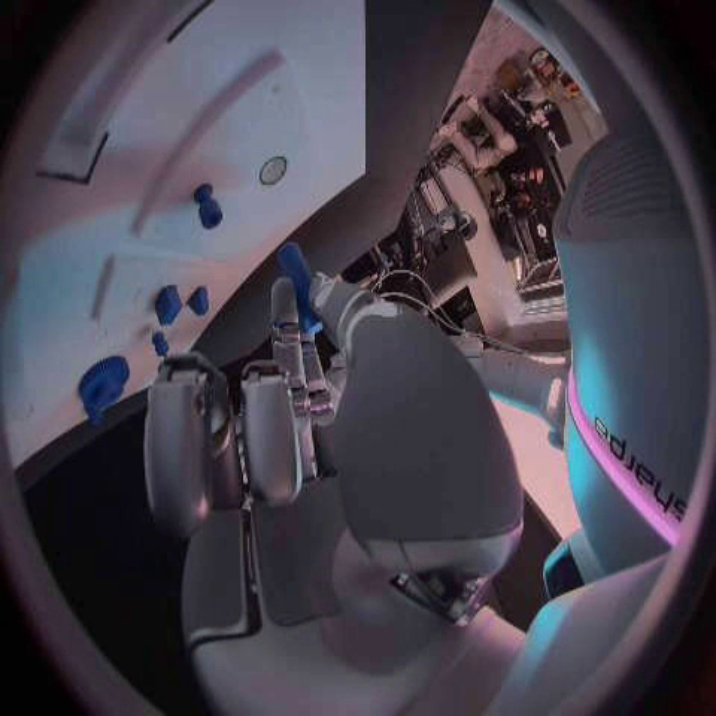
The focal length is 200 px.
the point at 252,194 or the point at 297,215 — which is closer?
the point at 252,194

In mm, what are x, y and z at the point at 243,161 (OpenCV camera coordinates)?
(-64, -93, 87)

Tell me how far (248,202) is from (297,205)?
0.061 meters

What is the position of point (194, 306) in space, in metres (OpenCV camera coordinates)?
(-0.148, -0.038, 0.151)

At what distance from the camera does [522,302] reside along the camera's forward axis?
244.0 centimetres

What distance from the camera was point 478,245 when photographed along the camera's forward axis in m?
2.330

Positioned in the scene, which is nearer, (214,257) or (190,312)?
(214,257)

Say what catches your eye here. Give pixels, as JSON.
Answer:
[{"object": "blue peg", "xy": [296, 284]}]

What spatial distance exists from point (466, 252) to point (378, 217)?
125.4 cm

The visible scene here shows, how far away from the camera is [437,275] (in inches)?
53.76

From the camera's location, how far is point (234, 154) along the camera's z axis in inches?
3.06

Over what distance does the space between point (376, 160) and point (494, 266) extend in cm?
313.3

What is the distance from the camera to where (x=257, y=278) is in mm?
245

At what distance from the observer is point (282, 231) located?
193 millimetres

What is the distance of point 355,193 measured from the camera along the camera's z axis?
0.225 m

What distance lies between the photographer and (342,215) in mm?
260

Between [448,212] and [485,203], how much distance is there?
1.725 m

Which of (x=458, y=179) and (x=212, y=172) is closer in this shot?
(x=212, y=172)
